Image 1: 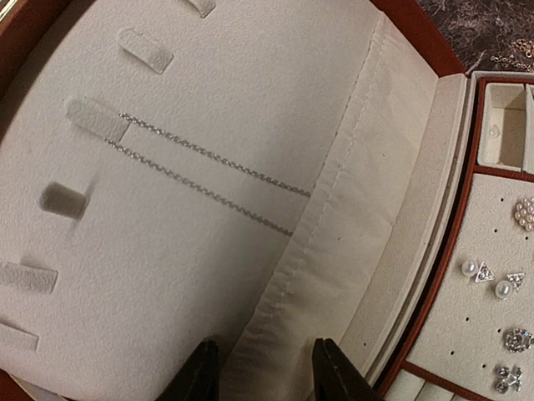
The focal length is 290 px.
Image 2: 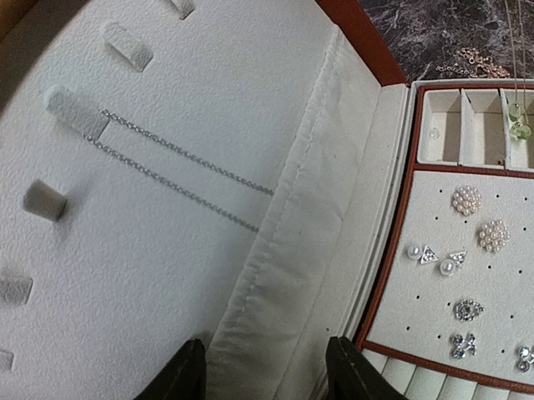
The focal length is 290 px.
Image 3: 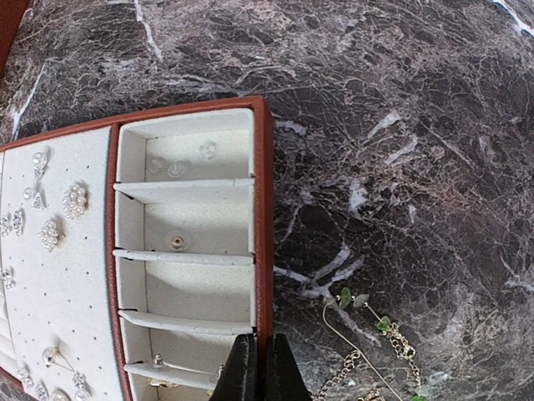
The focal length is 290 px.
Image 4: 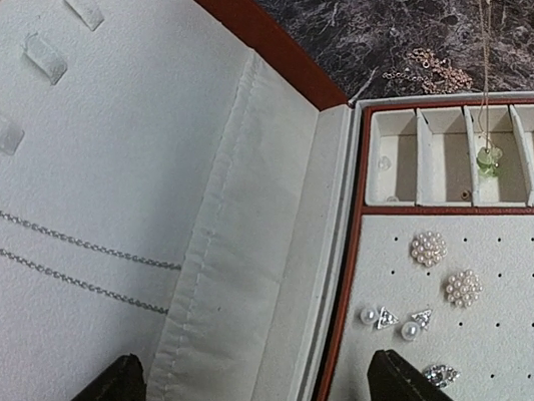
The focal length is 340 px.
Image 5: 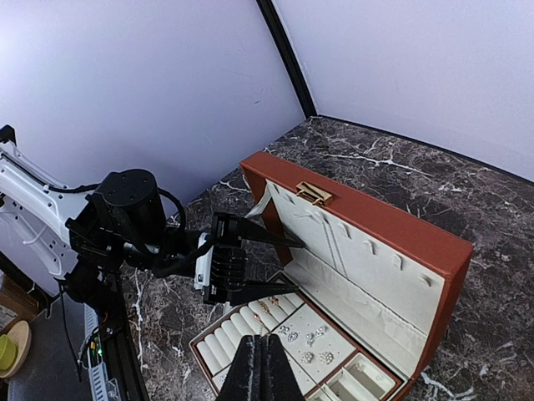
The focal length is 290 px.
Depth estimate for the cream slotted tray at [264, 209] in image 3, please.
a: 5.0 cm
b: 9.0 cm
b

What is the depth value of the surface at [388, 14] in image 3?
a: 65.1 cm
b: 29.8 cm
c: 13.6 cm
c

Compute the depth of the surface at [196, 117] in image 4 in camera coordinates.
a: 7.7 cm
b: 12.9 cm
b

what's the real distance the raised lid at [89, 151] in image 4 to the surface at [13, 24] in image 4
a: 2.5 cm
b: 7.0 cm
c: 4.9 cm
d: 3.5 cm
c

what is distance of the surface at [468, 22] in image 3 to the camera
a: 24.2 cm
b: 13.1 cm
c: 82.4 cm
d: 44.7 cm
b

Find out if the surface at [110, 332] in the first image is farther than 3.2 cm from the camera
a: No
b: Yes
b

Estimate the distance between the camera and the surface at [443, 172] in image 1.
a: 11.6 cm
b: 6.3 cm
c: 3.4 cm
a

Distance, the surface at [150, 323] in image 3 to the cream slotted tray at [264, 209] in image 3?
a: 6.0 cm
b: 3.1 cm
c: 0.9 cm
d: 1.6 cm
a

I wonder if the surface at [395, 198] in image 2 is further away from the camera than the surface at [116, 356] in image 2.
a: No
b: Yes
b

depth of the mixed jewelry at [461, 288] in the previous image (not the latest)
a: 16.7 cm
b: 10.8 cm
b

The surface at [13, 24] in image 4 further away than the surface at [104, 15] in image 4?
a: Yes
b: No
b

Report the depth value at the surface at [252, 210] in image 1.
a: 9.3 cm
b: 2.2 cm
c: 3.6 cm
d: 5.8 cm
a

